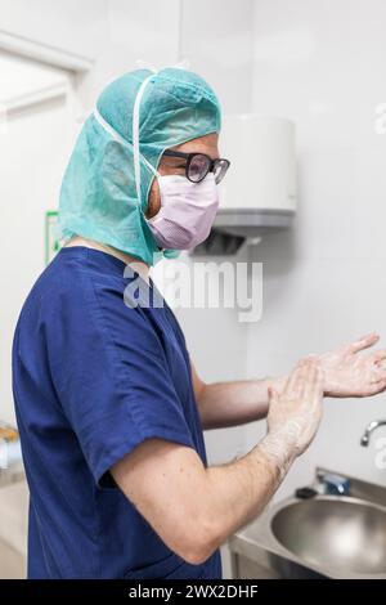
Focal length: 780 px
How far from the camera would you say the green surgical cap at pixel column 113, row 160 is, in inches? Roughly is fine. 38 inches
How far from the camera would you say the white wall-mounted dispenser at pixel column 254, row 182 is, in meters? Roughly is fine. 1.48 meters
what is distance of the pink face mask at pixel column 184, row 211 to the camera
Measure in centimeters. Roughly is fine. 101 centimeters
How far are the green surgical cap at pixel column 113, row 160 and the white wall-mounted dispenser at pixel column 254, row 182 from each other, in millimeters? 545 millimeters
